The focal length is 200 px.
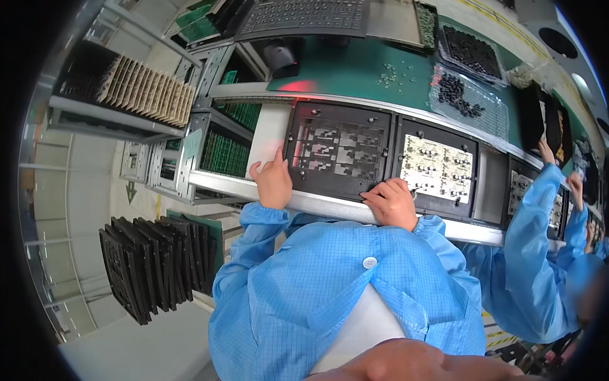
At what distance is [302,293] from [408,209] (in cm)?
27.6

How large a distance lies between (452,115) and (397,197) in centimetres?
29.7

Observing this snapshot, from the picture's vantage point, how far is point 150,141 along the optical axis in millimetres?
674

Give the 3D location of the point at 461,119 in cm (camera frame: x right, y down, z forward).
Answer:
(42.0, -19.5, 38.1)

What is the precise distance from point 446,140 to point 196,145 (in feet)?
2.540

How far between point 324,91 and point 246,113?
1.709 feet

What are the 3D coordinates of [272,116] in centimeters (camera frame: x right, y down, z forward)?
(-10.6, -24.0, 60.3)

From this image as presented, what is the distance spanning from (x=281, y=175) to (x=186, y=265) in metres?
0.502

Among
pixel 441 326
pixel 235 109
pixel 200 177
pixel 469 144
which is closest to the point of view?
pixel 441 326

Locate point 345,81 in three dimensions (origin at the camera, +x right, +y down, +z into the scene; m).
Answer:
(0.104, -0.290, 0.461)

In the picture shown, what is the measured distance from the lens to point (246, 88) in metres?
0.524

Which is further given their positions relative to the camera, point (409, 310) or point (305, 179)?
point (305, 179)

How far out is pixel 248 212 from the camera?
1.384 ft

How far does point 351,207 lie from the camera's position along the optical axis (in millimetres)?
445

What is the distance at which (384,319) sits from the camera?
182mm

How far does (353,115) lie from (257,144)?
0.328 m

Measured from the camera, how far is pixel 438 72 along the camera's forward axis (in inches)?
15.11

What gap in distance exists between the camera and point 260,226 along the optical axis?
427mm

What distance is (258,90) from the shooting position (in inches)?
19.93

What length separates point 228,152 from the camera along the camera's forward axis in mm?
878

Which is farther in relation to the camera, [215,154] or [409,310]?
[215,154]

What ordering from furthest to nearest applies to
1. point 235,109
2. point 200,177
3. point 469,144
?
point 235,109
point 200,177
point 469,144
